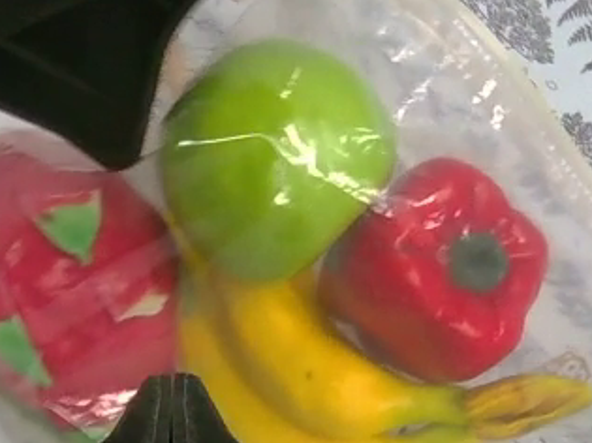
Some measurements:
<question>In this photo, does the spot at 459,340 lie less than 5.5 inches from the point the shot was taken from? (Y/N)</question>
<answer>N</answer>
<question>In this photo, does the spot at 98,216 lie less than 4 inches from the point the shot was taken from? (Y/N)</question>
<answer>N</answer>
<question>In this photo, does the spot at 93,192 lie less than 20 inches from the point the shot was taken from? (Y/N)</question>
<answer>Y</answer>
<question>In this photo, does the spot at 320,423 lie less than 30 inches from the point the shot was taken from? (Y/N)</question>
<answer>Y</answer>
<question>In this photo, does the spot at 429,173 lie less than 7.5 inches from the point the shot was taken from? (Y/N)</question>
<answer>N</answer>
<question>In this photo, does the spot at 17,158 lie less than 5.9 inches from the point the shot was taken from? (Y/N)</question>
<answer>N</answer>
